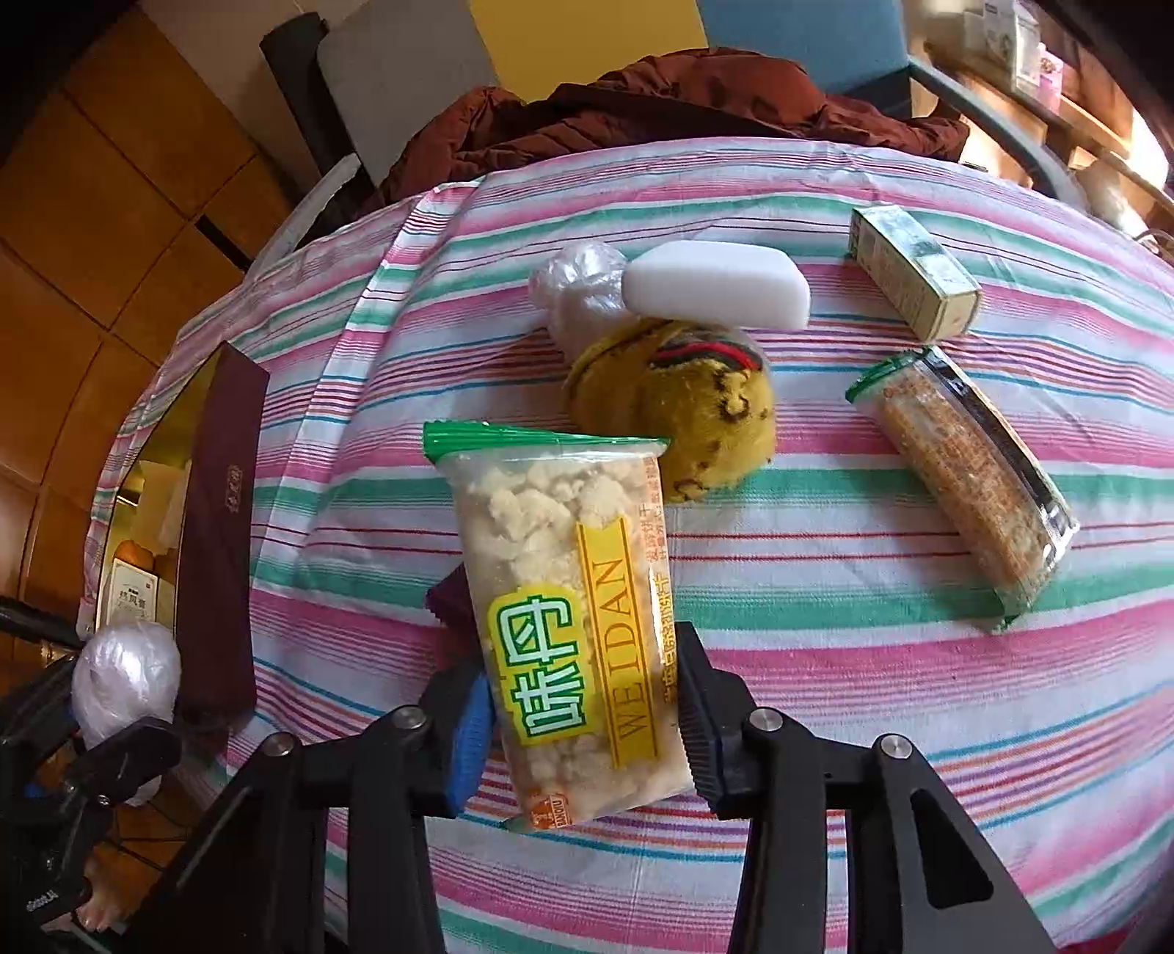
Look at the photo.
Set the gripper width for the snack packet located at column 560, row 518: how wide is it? I'd say 0.044m.
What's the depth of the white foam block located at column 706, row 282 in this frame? Estimated at 0.118m.
